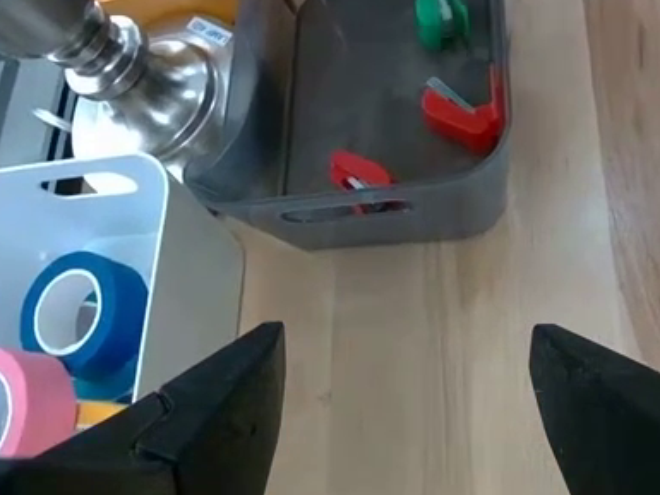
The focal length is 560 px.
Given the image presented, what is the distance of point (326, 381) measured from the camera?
275 millimetres

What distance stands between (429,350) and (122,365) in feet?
0.496

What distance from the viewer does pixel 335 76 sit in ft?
1.099

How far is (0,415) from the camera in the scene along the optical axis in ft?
0.831

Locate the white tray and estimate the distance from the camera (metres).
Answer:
(69,226), 0.330 metres

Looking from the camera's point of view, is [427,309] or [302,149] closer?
[427,309]

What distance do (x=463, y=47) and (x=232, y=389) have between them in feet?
0.920

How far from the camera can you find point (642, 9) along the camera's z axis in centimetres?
28.0

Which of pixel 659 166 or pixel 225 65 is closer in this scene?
pixel 659 166

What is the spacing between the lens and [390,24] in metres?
0.333

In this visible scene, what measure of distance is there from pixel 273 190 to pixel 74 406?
14.8 cm

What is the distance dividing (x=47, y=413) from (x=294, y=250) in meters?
0.139

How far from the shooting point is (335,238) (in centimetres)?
28.0

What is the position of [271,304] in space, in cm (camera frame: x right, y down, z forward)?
(-3.1, 3.1, 30.1)

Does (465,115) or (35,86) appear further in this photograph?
(35,86)

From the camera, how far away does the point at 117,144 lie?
0.323 meters

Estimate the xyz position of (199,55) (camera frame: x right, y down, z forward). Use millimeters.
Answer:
(-74, -110, 326)

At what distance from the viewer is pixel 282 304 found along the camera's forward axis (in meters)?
0.299
